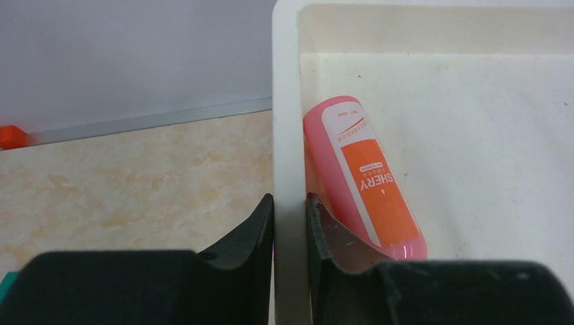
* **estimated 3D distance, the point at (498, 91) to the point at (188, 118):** 40.2 cm
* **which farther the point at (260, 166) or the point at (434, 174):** the point at (260, 166)
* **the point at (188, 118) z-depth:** 45.9 cm
